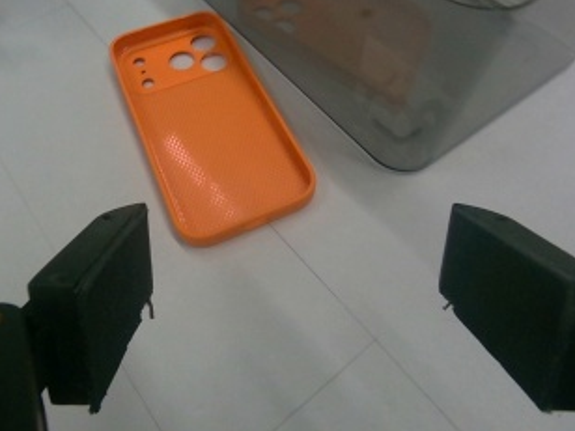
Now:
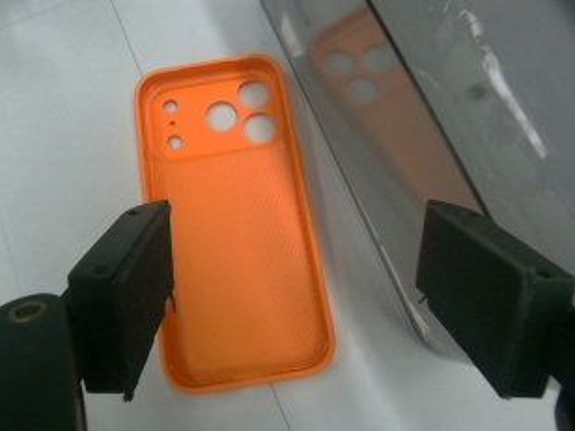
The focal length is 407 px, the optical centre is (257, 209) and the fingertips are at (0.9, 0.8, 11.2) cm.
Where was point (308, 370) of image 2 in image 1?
[298, 206]
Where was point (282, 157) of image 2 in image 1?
[237, 74]
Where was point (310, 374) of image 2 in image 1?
[300, 208]
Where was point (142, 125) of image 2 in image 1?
[120, 75]
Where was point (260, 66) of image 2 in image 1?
[205, 21]
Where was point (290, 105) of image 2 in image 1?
[235, 41]
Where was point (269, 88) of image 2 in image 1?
[215, 37]
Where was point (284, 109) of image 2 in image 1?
[231, 44]
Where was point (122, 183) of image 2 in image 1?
[109, 119]
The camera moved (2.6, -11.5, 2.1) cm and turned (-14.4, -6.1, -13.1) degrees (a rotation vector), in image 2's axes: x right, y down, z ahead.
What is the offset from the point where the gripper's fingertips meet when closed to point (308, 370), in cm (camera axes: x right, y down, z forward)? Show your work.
In image 1: (298, 206)
Lens distortion: small
Corrected for the turn = (298, 206) rotated by (14.4, 6.1, 13.1) degrees = (356, 116)
Shift in y = 116 - 370 = -254 px
Pixels from centre = 116 - 209 = -93 px
Depth = (focal length · move down - pixels from centre · move ahead) / shift = (407 · (-11.5) - (-93) · 2.1) / (-254) = (-4680.5 - (-195.3)) / (-254) = -4485.2 / (-254) = 17.7 cm
Right of the camera = (x - centre x) · depth / focal length = (308 - 257) · 17.7 / 407 = 2.2 cm
Down from the camera = (y - centre y) · depth / focal length = (370 - 209) · 17.7 / 407 = 7.0 cm
Offset = (right, down, depth) - fingertips = (2.2, 7.0, 17.7) - (0.9, 0.8, 11.2) = (1.3, 6.2, 6.5) cm
Between the fingers? no
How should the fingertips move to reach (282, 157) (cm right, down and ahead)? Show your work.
In image 1: (237, 74)
Lens distortion: small
Corrected for the turn = (237, 74) rotated by (14.4, 6.1, 13.1) degrees = (329, -49)
Shift in y = -49 - 157 = -206 px
Pixels from centre = -49 - 209 = -258 px
Depth = (focal length · move down - pixels from centre · move ahead) / shift = (407 · (-11.5) - (-258) · 2.1) / (-206) = (-4680.5 - (-541.8)) / (-206) = -4138.7 / (-206) = 20.1 cm
Right of the camera = (x - centre x) · depth / focal length = (282 - 257) · 20.1 / 407 = 1.2 cm
Down from the camera = (y - centre y) · depth / focal length = (157 - 209) · 20.1 / 407 = -2.6 cm
Offset = (right, down, depth) - fingertips = (1.2, -2.6, 20.1) - (0.9, 0.8, 11.2) = (0.3, -3.4, 8.9) cm
Between the fingers? no
